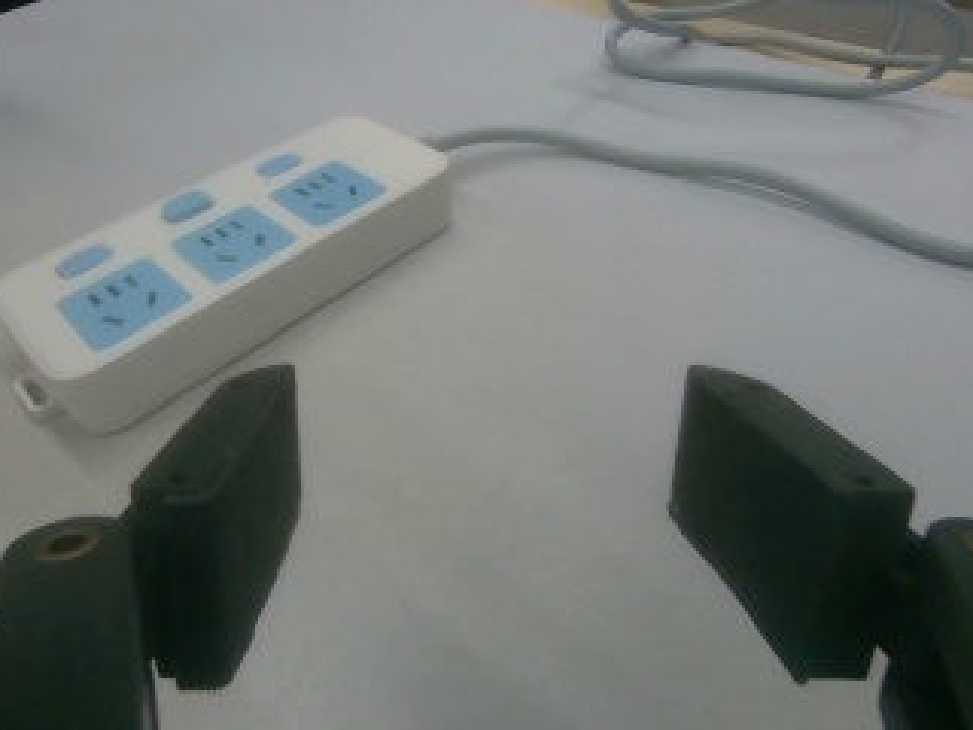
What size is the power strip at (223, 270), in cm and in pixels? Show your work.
Physical size ≈ 16.2 cm
Edges: (34, 365), (445, 160)
Size in the image = √((445 - 34)² + (365 - 160)²) = 459 px
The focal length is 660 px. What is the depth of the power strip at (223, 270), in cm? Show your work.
Depth = focal length × physical size / size in the image = 660 × 16.2 / 459 = 23.3 cm
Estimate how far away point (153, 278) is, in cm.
22.2
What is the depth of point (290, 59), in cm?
41.4
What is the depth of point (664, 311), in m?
0.24
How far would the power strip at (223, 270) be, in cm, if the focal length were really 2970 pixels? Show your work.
Depth = focal length × physical size / size in the image = 2970 × 16.2 / 459 = 104.8 cm
